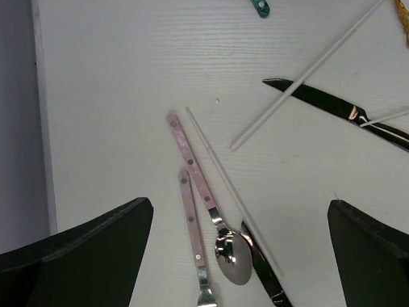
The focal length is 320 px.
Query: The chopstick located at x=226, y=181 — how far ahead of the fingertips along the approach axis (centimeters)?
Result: 14.0 cm
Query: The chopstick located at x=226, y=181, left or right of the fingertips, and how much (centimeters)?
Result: 2.4 cm left
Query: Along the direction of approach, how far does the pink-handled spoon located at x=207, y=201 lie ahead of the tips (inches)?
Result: 4.7 in
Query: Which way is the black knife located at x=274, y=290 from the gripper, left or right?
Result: right
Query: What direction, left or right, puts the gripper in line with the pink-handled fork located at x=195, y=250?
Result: left
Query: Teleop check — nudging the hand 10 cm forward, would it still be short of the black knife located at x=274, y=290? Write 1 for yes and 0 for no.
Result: 0
